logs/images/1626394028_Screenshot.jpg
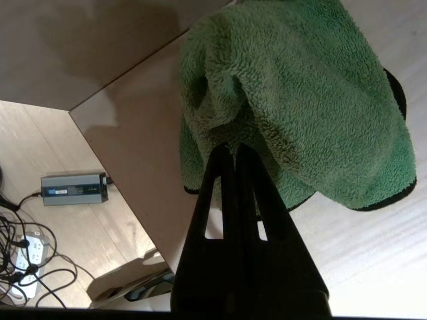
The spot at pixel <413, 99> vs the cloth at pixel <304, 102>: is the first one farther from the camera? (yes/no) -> yes
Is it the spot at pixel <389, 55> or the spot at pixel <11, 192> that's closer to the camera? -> spot at pixel <389, 55>
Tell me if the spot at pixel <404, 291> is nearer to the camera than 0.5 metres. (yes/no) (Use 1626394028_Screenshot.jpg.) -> yes
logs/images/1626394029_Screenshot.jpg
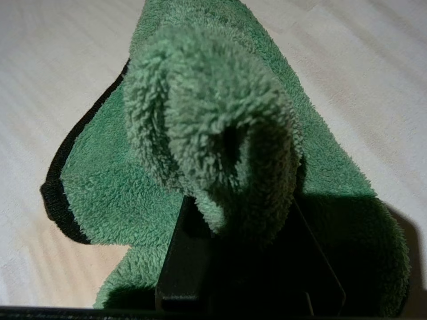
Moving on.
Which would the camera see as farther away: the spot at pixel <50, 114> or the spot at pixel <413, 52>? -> spot at pixel <50, 114>
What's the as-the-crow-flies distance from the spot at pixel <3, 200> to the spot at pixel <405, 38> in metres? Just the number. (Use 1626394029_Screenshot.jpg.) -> 0.280
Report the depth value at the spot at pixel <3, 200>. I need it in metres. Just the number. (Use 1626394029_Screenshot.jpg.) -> 0.192
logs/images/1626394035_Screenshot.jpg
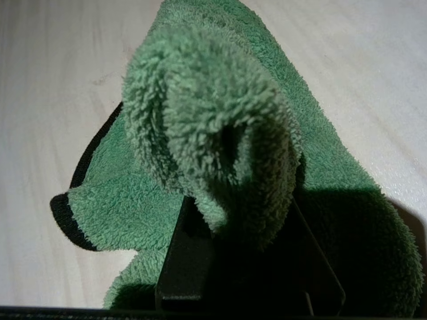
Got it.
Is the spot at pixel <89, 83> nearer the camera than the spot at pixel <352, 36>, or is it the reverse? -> spot at pixel <352, 36>
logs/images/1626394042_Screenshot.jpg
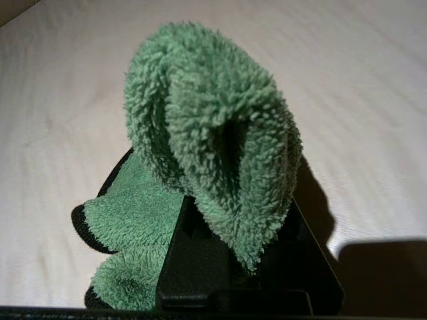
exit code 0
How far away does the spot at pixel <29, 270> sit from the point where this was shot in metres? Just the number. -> 0.197
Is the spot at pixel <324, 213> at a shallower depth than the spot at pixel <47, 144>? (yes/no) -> yes
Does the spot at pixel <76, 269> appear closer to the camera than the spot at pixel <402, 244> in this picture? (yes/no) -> no
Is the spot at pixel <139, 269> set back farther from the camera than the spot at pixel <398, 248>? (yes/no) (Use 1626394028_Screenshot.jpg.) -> yes
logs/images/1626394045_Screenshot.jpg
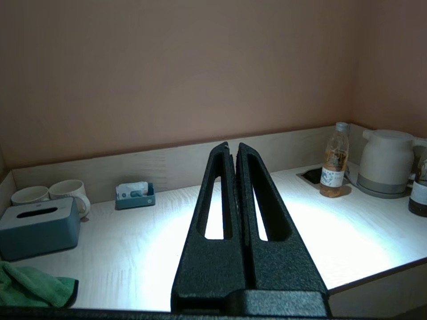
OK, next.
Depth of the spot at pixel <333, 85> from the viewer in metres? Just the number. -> 1.080
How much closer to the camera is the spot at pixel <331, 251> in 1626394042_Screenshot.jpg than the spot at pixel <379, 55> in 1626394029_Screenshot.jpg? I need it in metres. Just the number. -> 0.036
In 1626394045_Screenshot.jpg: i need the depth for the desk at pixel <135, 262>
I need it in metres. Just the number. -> 0.648
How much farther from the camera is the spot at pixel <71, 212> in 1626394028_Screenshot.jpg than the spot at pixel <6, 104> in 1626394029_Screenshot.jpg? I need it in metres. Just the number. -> 0.620
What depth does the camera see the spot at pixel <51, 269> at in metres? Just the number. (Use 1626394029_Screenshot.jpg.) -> 0.160
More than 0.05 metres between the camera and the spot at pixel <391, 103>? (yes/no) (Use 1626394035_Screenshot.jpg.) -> yes
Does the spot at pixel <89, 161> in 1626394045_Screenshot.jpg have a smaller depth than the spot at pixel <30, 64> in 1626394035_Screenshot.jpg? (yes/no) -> no
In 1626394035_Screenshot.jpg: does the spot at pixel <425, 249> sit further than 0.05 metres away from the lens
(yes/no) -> yes
